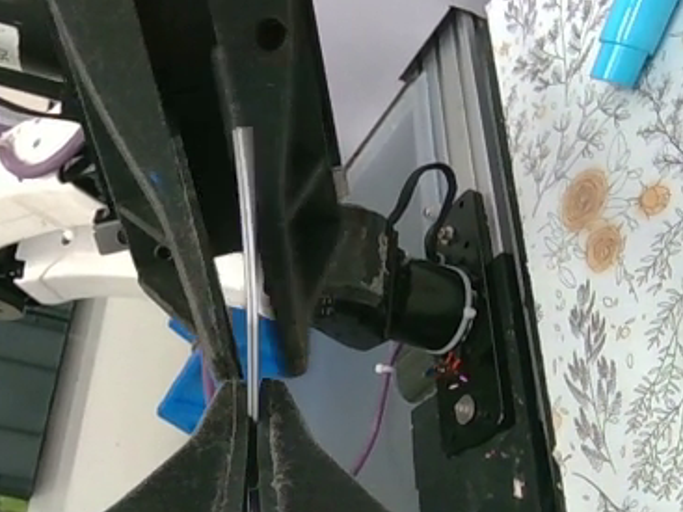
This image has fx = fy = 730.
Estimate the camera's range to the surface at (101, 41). 17.1 cm
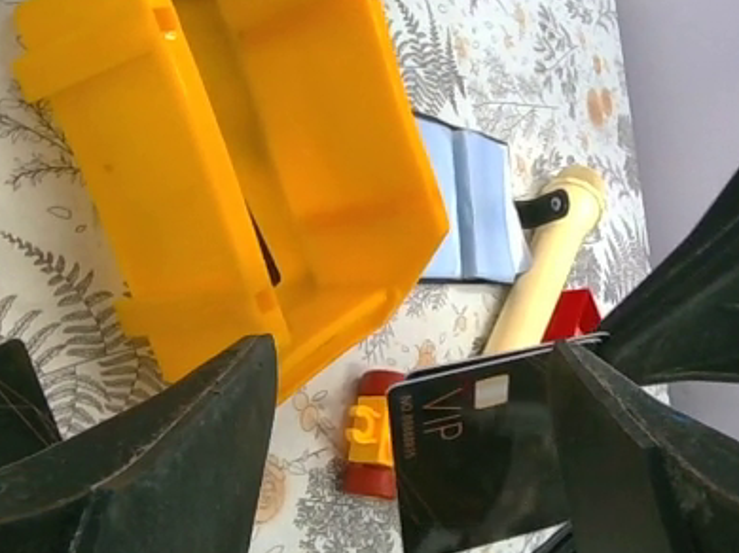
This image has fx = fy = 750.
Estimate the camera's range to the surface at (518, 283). 51.0 cm
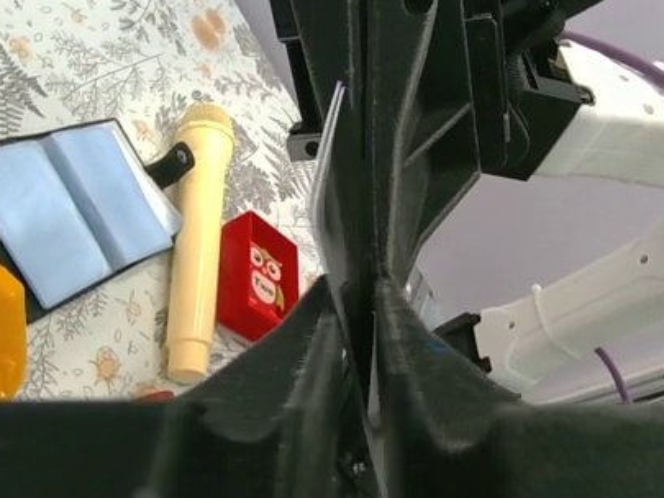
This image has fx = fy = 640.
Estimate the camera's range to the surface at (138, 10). 57.6 cm
